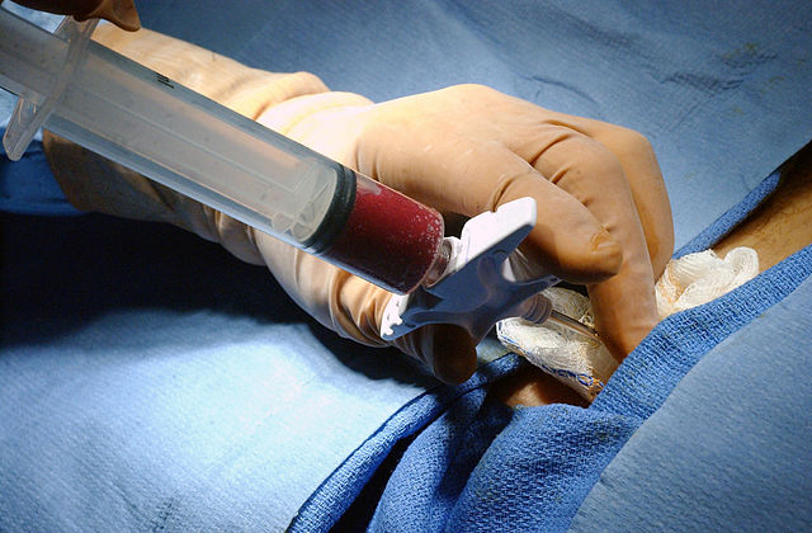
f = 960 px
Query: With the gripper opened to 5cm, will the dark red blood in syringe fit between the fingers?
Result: yes
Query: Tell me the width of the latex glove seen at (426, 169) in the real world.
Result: around 9.1cm
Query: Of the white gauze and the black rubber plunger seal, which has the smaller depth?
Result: the black rubber plunger seal
